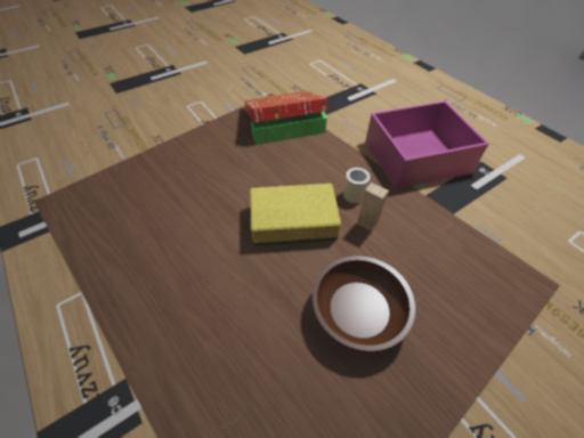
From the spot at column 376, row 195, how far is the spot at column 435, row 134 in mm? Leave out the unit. 261
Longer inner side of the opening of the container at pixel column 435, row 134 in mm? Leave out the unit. 127
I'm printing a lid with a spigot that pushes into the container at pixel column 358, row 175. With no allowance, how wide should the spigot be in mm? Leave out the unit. 25
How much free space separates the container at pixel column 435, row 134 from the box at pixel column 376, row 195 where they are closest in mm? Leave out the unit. 77
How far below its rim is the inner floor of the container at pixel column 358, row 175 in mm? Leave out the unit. 33
